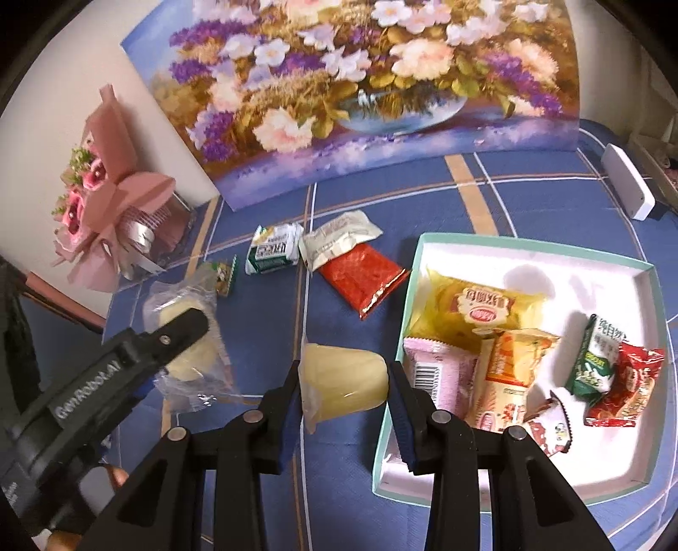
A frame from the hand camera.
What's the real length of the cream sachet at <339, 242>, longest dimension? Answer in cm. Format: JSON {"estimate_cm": 8.8}
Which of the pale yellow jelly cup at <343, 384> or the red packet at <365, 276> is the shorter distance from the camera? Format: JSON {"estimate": "pale yellow jelly cup"}
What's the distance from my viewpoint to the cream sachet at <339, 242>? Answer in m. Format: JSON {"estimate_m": 0.265}
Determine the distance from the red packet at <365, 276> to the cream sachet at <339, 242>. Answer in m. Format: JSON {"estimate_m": 0.051}
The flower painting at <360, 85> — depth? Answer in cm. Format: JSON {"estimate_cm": 23.6}
